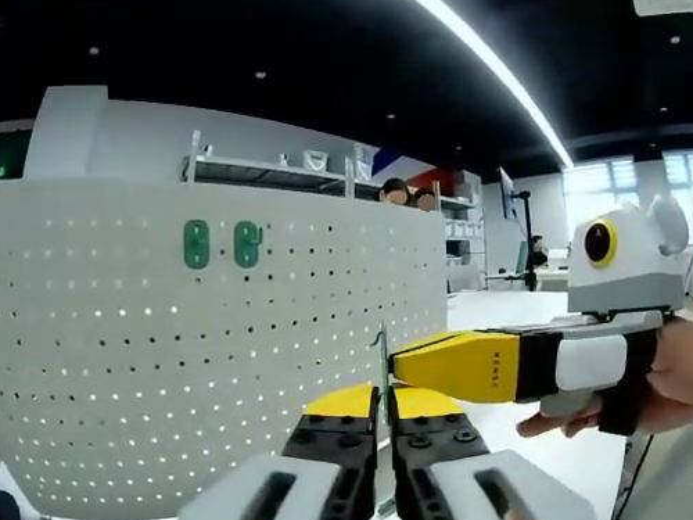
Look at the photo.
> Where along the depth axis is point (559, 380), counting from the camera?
3 inches.
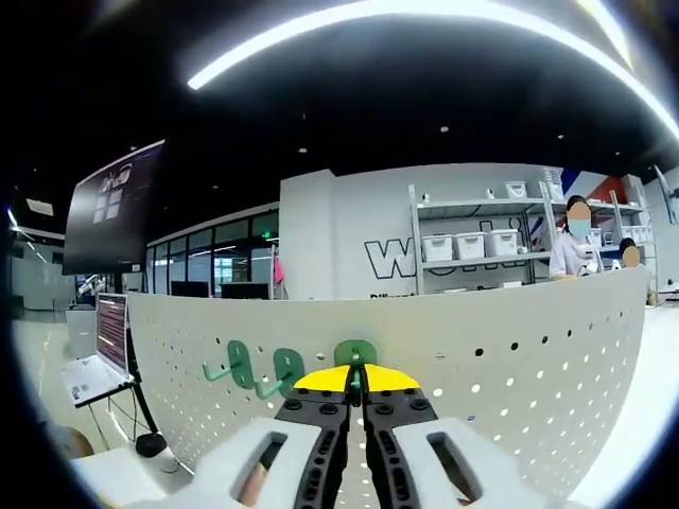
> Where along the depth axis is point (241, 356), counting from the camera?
6 inches.
